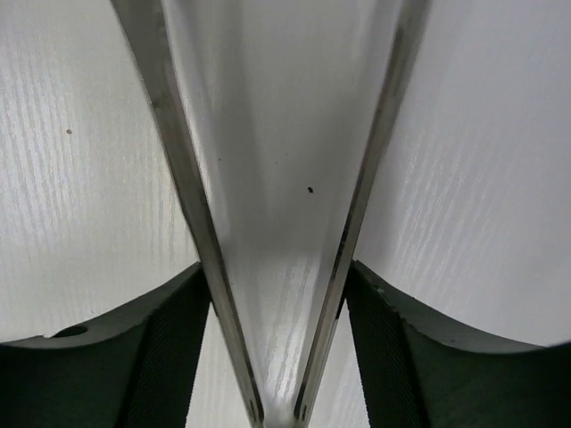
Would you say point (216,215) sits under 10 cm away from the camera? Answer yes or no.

no

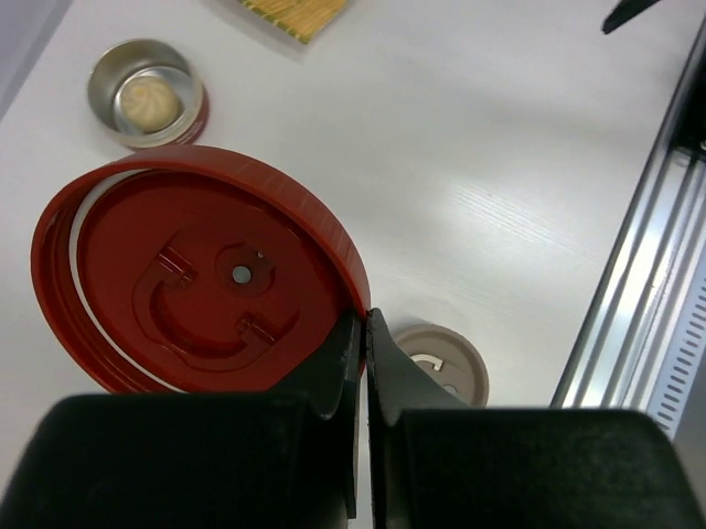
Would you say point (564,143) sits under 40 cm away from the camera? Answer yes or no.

no

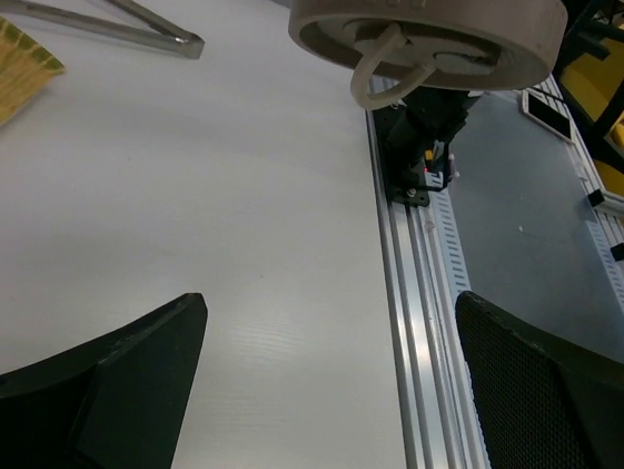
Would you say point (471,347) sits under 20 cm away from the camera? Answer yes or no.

yes

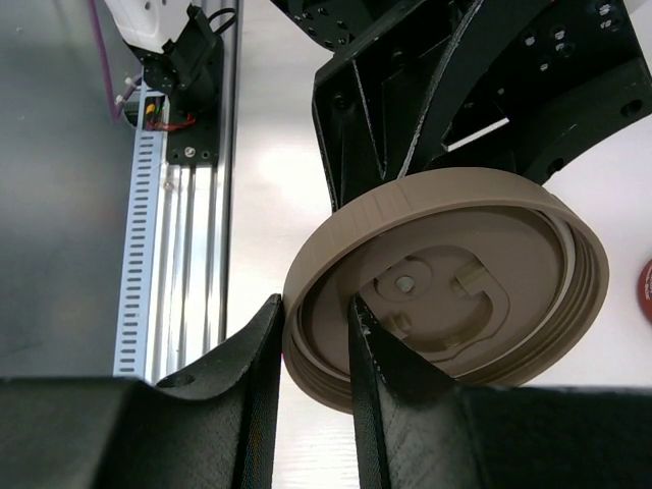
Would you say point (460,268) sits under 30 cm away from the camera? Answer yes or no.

yes

